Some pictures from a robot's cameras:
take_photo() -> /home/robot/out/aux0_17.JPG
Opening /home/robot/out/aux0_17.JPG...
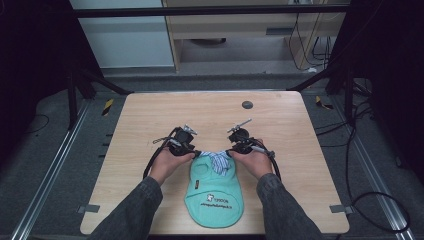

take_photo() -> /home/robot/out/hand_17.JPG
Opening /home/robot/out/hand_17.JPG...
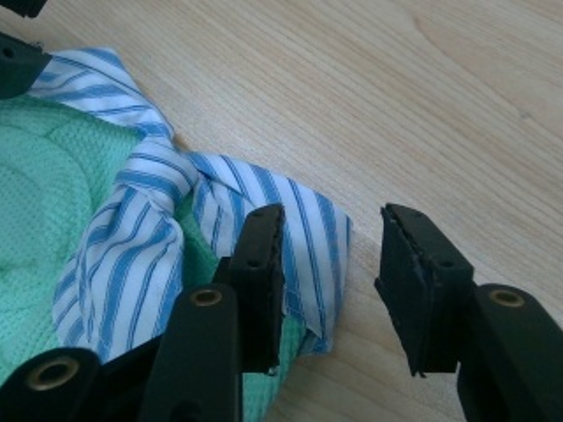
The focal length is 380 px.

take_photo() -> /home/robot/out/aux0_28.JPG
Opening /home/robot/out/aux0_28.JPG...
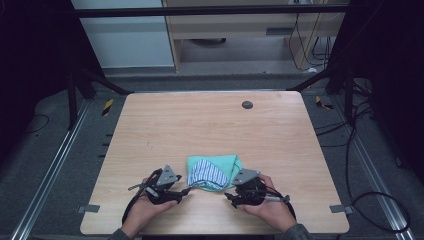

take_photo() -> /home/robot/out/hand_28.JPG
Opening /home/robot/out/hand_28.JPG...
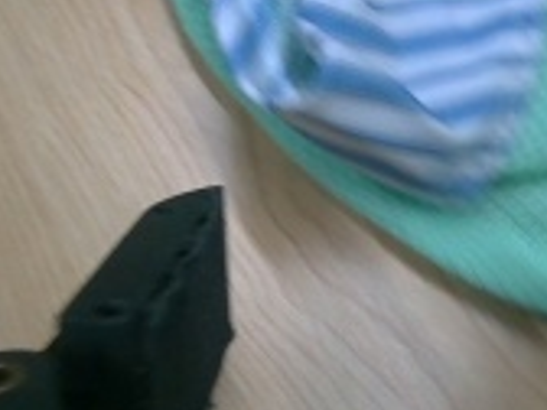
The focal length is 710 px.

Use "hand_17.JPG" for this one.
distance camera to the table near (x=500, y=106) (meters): 0.137
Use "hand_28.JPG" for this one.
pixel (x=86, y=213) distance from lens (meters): 0.134
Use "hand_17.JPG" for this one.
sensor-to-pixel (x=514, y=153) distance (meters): 0.132
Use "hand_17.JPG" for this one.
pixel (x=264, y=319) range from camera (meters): 0.073
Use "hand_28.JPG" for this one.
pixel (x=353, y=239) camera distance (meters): 0.130
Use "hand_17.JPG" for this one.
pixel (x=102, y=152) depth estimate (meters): 0.142
